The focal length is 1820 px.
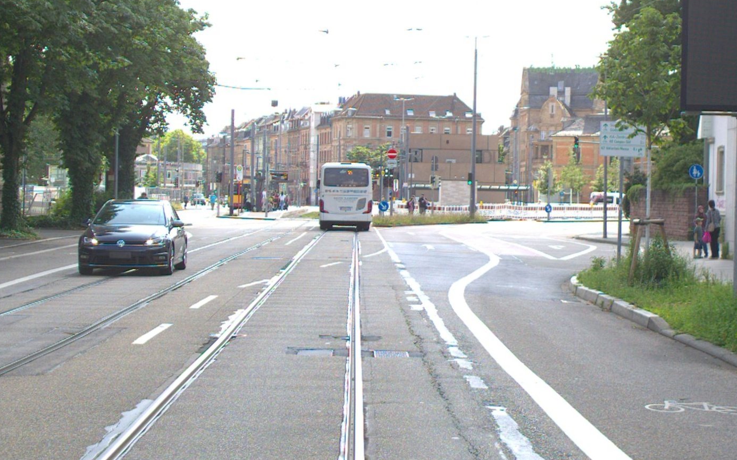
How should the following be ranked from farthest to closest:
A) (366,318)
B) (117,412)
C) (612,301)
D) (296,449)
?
(612,301) → (366,318) → (117,412) → (296,449)

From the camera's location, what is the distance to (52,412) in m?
12.8

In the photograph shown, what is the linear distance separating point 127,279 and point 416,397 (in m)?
18.0

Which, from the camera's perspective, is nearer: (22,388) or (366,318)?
(22,388)

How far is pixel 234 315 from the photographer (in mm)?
23586

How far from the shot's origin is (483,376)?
1621 cm

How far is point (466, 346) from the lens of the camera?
1981cm

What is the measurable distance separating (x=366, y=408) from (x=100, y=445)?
305cm

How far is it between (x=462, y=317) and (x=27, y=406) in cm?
1164

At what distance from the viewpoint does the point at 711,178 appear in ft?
251

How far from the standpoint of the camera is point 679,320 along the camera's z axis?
79.3ft

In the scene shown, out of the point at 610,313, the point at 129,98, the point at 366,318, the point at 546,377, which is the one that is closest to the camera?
the point at 546,377

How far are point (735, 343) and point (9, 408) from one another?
10190 mm

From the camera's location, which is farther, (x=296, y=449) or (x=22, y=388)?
(x=22, y=388)

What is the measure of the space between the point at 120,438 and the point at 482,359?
6872mm

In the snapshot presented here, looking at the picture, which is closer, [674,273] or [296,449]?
[296,449]

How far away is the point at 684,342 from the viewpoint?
21633 millimetres

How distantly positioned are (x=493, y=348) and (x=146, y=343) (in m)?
3.71

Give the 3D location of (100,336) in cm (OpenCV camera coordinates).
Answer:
(-289, 114, 1965)

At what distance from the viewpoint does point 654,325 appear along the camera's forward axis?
24793 millimetres

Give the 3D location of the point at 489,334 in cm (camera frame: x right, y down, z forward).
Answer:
(140, 121, 2116)

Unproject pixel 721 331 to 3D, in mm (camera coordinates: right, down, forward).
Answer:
(4173, 1194, 21520)

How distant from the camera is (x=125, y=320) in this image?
22.4 m
